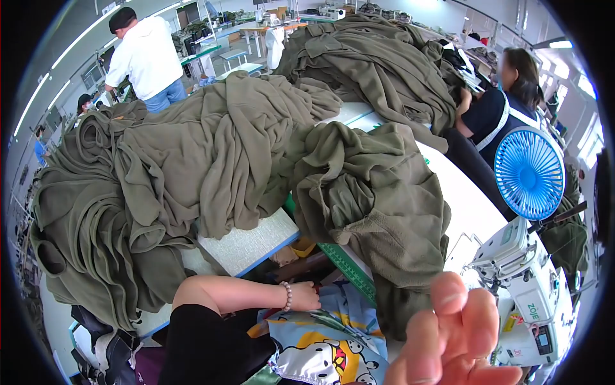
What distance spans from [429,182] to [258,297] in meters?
0.464

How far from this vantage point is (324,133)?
0.457 meters

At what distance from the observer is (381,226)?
0.277 m

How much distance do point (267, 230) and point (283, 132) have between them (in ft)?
0.765

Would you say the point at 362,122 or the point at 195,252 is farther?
the point at 362,122

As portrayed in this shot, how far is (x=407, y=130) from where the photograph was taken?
559 mm

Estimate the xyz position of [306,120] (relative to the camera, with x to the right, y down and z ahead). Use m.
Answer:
(-0.005, -0.217, 0.533)

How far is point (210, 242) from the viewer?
0.410m

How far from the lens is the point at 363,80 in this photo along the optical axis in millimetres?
582

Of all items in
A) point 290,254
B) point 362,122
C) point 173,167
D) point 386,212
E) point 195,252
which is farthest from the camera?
point 290,254

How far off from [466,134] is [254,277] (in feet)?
3.546

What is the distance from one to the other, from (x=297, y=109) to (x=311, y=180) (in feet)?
0.916

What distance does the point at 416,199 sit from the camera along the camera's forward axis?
1.283ft

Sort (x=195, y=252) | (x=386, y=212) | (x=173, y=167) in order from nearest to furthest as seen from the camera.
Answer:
(x=386, y=212), (x=173, y=167), (x=195, y=252)

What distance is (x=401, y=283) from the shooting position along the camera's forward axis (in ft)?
0.891

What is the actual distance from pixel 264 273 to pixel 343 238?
1.848 ft

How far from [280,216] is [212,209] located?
0.152 meters

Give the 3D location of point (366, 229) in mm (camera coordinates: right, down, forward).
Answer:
(84, 47, 280)

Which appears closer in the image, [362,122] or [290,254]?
[362,122]

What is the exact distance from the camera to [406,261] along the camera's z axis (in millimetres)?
279

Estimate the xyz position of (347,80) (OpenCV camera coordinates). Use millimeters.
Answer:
(150, -443, 650)

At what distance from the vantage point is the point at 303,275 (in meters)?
1.077
